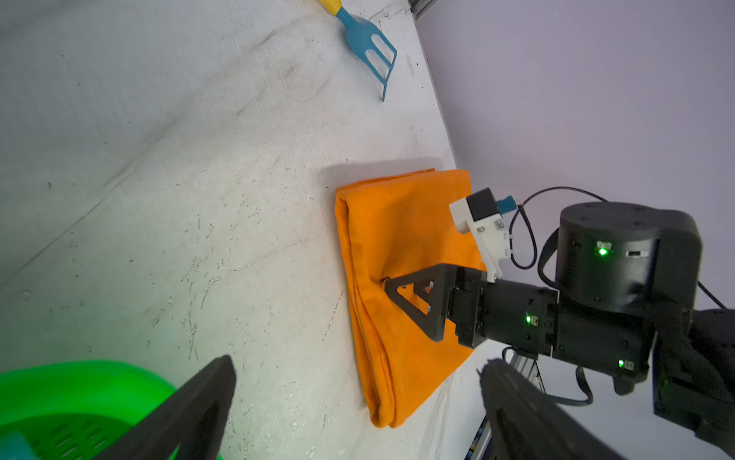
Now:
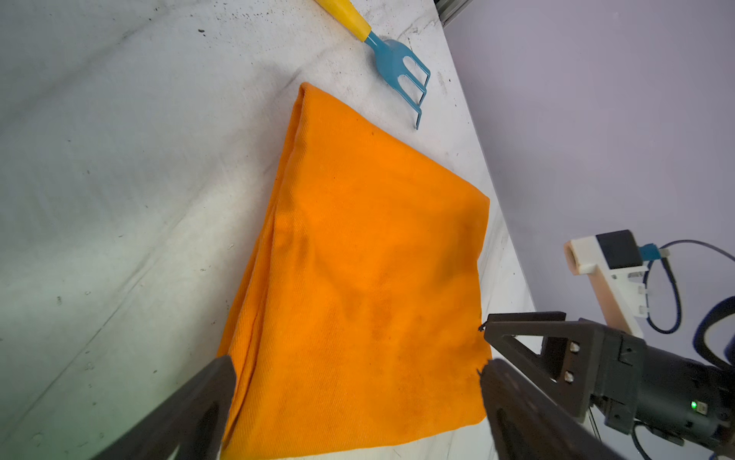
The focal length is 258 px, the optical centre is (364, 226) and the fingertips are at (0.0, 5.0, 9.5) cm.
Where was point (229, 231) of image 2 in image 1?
[201, 157]
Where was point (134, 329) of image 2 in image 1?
[114, 222]
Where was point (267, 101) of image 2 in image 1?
[242, 53]
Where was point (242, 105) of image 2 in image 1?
[219, 53]
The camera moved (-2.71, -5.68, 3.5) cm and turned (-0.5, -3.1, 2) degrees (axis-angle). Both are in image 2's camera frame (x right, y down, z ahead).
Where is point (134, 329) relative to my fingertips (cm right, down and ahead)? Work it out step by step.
Match in image 1: (114, 222)
Lens distortion: small
With the camera's turn undone = (114, 222) rotated by (0.5, 3.1, -2) degrees = (140, 228)
Shift in y = 228 - 329 = -101 px
Pixels from centre = 228 - 226 = 2 px
Depth = (focal length · move down - pixels from centre · move ahead) / shift = (258 · (-5.68) - 2 · 3.5) / (-101) = (-1465.44 - 7) / (-101) = -1472.44 / (-101) = 14.6 cm
Right of the camera ≈ -13.0 cm
Down from the camera ≈ 5.5 cm
Offset = (right, down, depth) - fingertips = (-13.0, 5.5, 14.6) - (0.0, 5.0, 9.5) = (-13.0, 0.5, 5.1) cm
Is that point where the fingertips would close? no
